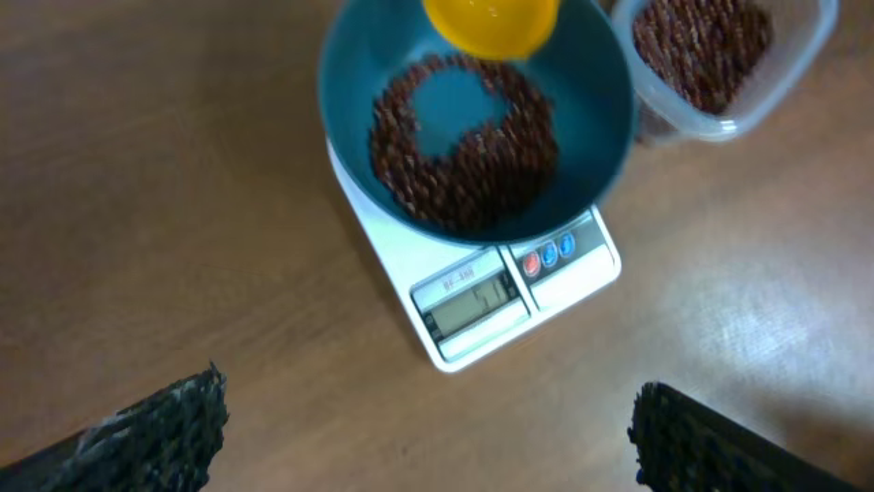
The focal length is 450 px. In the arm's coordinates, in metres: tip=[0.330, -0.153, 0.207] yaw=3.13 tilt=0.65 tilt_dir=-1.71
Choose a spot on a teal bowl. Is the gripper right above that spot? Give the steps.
Teal bowl: pixel (384, 36)
Going straight down, the gripper lands at: (404, 353)
Gap right in the image ≈ -0.019 m
Gap up in the image ≈ 0.189 m
Image right, in the arm's axes = (cos(yaw), sin(yaw)) = (cos(3.13), sin(3.13)) = (-1.000, 0.012)
Image up, in the arm's axes = (-sin(yaw), cos(yaw)) = (-0.012, -1.000)
Move = gap right * image right + gap up * image up = -0.019 * (-1.000, 0.012) + 0.189 * (-0.012, -1.000) = (0.017, -0.189) m
Target = tip + move = (0.330, -0.153) + (0.017, -0.189) = (0.347, -0.342) m
Length of the move = sqrt(0.017^2 + (-0.189)^2) = 0.190 m
Lined up (within 0.02 m)? 0.190 >= 0.02, so no
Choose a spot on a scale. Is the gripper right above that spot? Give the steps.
Scale: pixel (481, 293)
Going straight down, the gripper lands at: (404, 353)
Gap right in the image ≈ 0.050 m
Gap up in the image ≈ 0.041 m
Image right, in the arm's axes = (cos(yaw), sin(yaw)) = (cos(3.13), sin(3.13)) = (-1.000, 0.012)
Image up, in the arm's axes = (-sin(yaw), cos(yaw)) = (-0.012, -1.000)
Move = gap right * image right + gap up * image up = 0.050 * (-1.000, 0.012) + 0.041 * (-0.012, -1.000) = (-0.050, -0.040) m
Target = tip + move = (0.330, -0.153) + (-0.050, -0.040) = (0.280, -0.193) m
Length of the move = sqrt((-0.050)^2 + (-0.040)^2) = 0.064 m
Lined up (within 0.02 m)? 0.064 >= 0.02, so no
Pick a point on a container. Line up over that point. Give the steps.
Container: pixel (660, 118)
Going straight down, the gripper lands at: (404, 353)
Gap right in the image ≈ 0.169 m
Gap up in the image ≈ 0.160 m
Image right, in the arm's axes = (cos(yaw), sin(yaw)) = (cos(3.13), sin(3.13)) = (-1.000, 0.012)
Image up, in the arm's axes = (-sin(yaw), cos(yaw)) = (-0.012, -1.000)
Move = gap right * image right + gap up * image up = 0.169 * (-1.000, 0.012) + 0.160 * (-0.012, -1.000) = (-0.171, -0.158) m
Target = tip + move = (0.330, -0.153) + (-0.171, -0.158) = (0.159, -0.311) m
Length of the move = sqrt((-0.171)^2 + (-0.158)^2) = 0.233 m
Lined up to begin with (within 0.02 m)? 0.233 >= 0.02, so no
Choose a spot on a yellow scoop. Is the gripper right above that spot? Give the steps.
Yellow scoop: pixel (499, 29)
Going straight down, the gripper lands at: (404, 353)
Gap right in the image ≈ 0.040 m
Gap up in the image ≈ 0.166 m
Image right, in the arm's axes = (cos(yaw), sin(yaw)) = (cos(3.13), sin(3.13)) = (-1.000, 0.012)
Image up, in the arm's axes = (-sin(yaw), cos(yaw)) = (-0.012, -1.000)
Move = gap right * image right + gap up * image up = 0.040 * (-1.000, 0.012) + 0.166 * (-0.012, -1.000) = (-0.042, -0.166) m
Target = tip + move = (0.330, -0.153) + (-0.042, -0.166) = (0.288, -0.319) m
Length of the move = sqrt((-0.042)^2 + (-0.166)^2) = 0.171 m
Lined up (within 0.02 m)? 0.171 >= 0.02, so no
